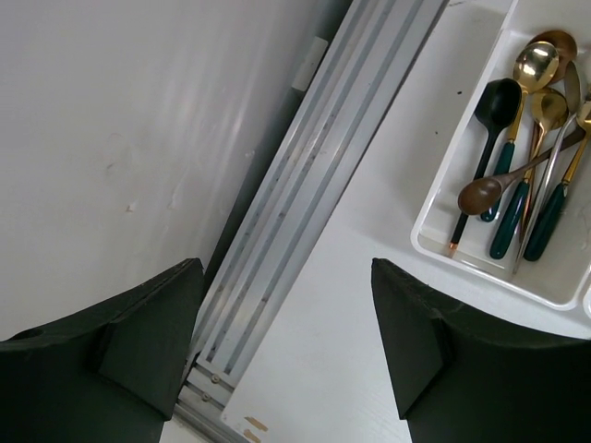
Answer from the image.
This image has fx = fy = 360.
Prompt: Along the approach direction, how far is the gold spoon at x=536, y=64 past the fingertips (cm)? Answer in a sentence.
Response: The remaining forward travel before the fingers are even with the gold spoon at x=536, y=64 is 26.3 centimetres.

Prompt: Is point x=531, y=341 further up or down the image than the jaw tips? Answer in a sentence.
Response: Point x=531, y=341 is further down in the image.

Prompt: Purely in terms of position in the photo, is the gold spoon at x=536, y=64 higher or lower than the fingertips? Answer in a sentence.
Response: The gold spoon at x=536, y=64 is higher in the photo.

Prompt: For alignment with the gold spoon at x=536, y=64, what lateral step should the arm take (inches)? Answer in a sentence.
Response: The side offset from the fingertips to the gold spoon at x=536, y=64 works out to 9.5 inches right.

